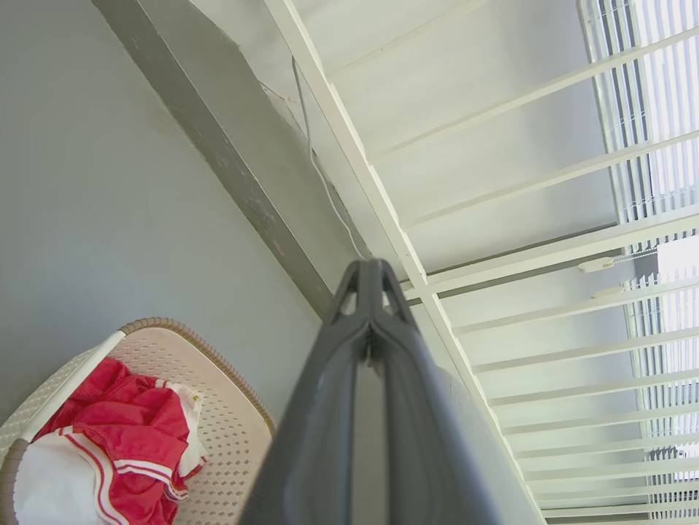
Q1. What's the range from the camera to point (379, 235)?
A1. Point (379, 235) sits about 113.9 cm away.

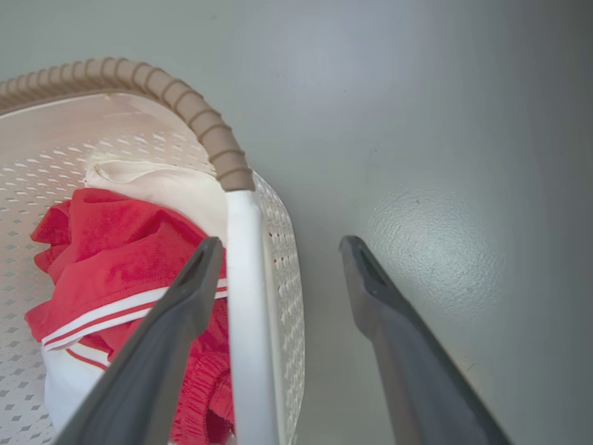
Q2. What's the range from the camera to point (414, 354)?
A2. Point (414, 354) sits about 7.0 cm away.

